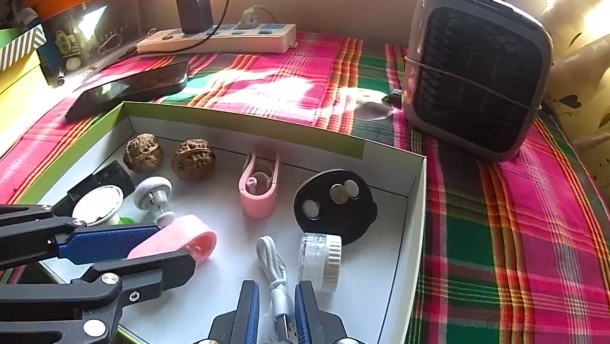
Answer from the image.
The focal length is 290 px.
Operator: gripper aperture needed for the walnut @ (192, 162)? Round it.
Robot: 3 cm
